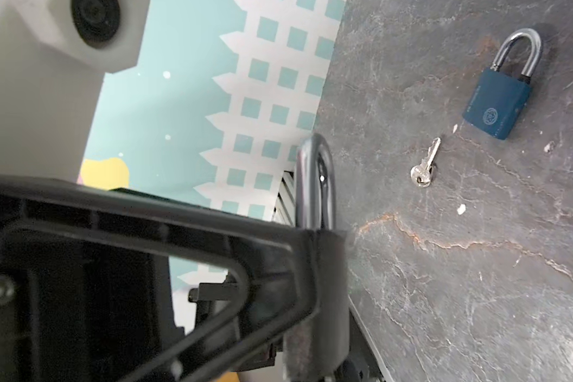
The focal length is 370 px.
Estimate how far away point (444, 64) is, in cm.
30.4
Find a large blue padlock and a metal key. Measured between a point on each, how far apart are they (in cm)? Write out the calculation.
Large blue padlock: pixel (499, 97), depth ≈ 23.0 cm
Metal key: pixel (423, 170), depth ≈ 30.6 cm
Gap across the image ≈ 5.0 cm
Depth gap = 30.6 − 23.0 = 7.6 cm
Straight-line distance = √(gap across the image² + depth gap²) = √(5.0² + 7.6²) = 9.1 cm
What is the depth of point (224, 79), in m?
0.58
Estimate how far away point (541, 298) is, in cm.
20.4
